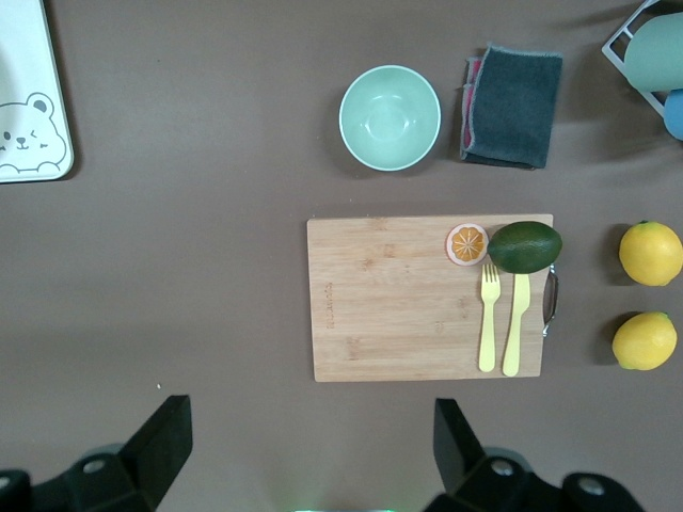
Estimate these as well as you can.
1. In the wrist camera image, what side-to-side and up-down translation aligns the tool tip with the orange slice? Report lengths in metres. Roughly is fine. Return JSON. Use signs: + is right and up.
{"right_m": 0.18, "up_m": 0.04}
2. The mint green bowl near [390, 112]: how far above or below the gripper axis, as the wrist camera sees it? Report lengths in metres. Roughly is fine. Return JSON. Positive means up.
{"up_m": 0.20}
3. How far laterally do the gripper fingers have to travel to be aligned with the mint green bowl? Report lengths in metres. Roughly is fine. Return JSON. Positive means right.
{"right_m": 0.07}
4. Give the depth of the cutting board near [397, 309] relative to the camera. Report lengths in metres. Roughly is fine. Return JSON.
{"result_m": 0.58}
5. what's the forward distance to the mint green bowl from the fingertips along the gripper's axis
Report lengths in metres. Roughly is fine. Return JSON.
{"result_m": 0.38}
